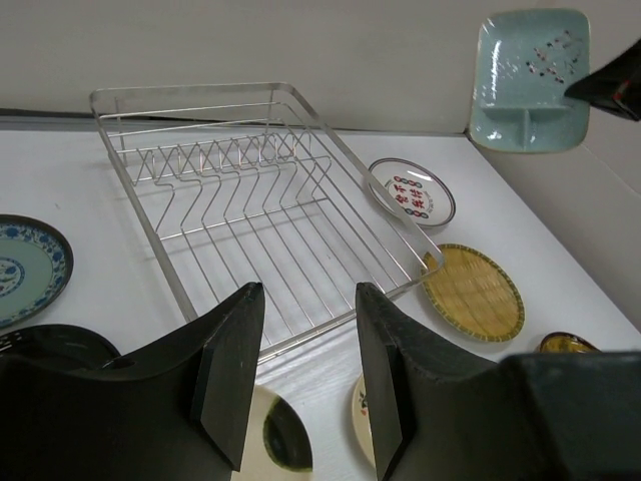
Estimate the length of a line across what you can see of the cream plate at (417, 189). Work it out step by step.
True span ≈ 17.3 cm
Edges: (388, 158), (447, 222)
Span in the image = sqrt((447 - 388)^2 + (222 - 158)^2) = 87 px
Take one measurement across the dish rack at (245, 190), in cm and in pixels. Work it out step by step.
True span ≈ 28.7 cm
Edges: (149, 242), (344, 145)
Span in the image = sqrt((344 - 149)^2 + (242 - 145)^2) = 218 px
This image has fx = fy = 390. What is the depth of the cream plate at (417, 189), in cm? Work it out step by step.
Depth = focal length * true span / span in the image = 390 * 17.3 / 87 = 77.6 cm
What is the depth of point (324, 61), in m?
0.706
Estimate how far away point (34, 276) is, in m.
0.422
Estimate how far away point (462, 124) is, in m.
1.003
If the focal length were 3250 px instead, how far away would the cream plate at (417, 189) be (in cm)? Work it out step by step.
Depth = focal length * true span / span in the image = 3250 * 17.3 / 87 = 646.3 cm
